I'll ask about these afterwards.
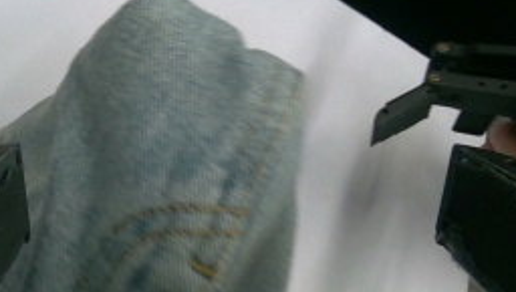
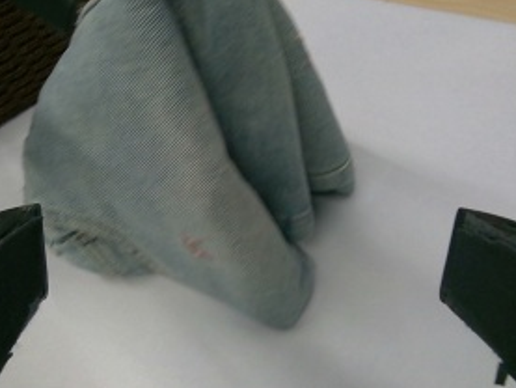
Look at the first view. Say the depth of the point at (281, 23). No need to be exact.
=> About 15 in from the camera.
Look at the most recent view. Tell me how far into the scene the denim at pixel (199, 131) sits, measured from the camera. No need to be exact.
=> The camera is 6 in from the denim at pixel (199, 131).
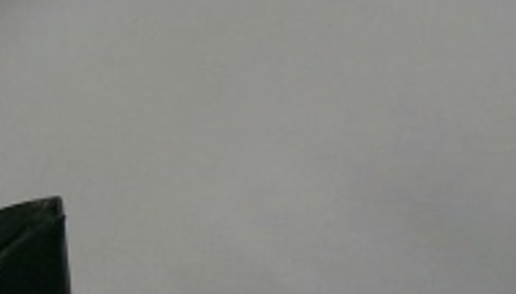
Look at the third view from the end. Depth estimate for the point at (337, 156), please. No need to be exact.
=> I'd say 13 in.
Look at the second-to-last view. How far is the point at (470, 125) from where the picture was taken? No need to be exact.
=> Its depth is about 11 in.
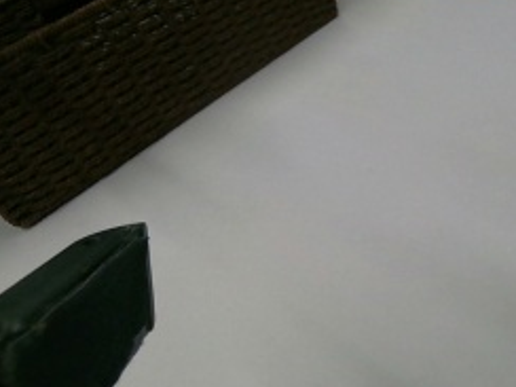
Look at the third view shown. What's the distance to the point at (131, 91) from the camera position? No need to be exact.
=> That's 11 in.
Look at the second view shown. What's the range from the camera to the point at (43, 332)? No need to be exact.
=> I'd estimate 9 in.
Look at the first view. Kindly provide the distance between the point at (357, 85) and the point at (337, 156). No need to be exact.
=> The distance is about 3 in.
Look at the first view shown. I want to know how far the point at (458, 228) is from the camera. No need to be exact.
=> Its depth is about 4 in.
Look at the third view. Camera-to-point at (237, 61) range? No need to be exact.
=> Around 10 in.
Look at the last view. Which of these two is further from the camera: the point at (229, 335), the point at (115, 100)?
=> The farther one is the point at (115, 100).
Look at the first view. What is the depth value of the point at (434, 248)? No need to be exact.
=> About 13 in from the camera.
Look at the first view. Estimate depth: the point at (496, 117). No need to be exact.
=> 11 in or so.
